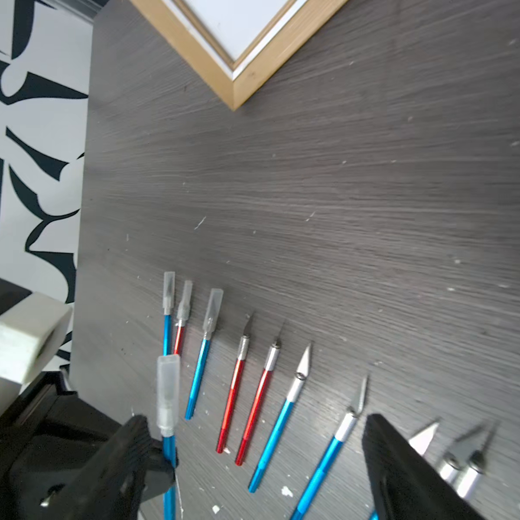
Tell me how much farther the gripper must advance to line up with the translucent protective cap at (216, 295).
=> 182 mm.
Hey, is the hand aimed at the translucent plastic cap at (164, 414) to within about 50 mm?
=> No.
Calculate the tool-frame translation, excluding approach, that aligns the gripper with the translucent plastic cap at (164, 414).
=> Left by 57 mm / down by 59 mm.
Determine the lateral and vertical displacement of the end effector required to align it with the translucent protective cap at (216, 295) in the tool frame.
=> Left by 48 mm / down by 69 mm.
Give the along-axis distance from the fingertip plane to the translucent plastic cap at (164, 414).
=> 49 mm.
